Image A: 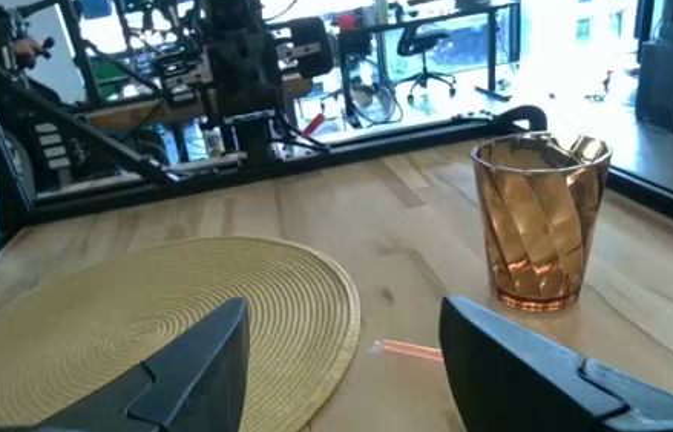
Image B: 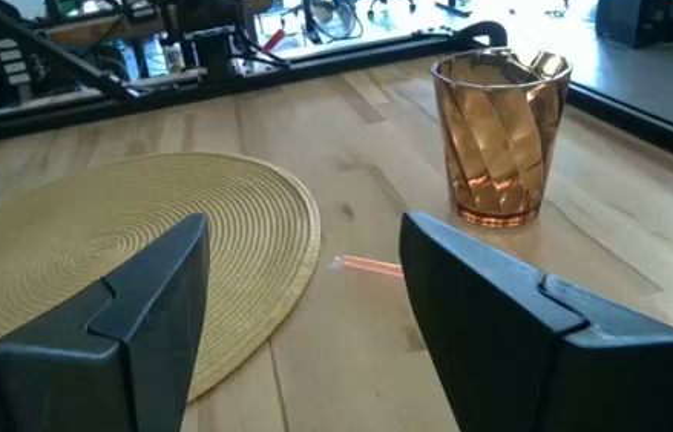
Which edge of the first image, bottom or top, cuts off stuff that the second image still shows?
bottom
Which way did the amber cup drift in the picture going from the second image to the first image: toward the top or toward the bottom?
toward the bottom
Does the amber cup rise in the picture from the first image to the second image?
yes
